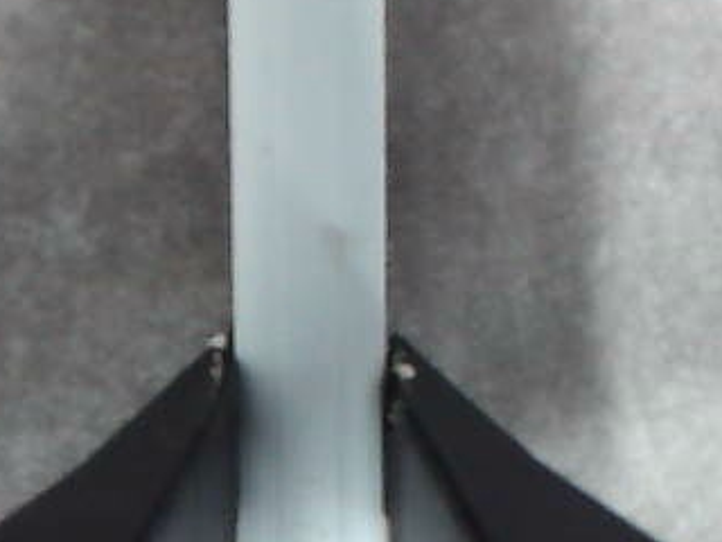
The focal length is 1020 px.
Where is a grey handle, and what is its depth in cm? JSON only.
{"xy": [298, 143], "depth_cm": 11.4}
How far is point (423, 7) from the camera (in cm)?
13.9
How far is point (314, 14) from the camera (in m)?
0.113
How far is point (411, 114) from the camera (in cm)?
13.8
